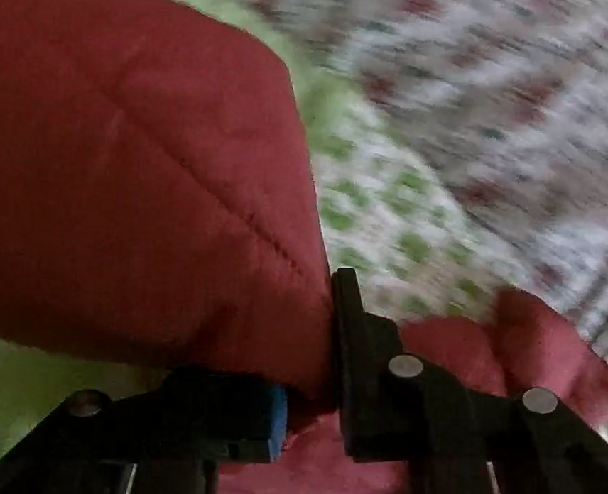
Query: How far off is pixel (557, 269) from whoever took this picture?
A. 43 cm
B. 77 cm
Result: A.
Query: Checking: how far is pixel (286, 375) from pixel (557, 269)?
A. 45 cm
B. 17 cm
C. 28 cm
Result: A.
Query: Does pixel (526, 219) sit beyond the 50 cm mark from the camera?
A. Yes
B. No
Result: B.
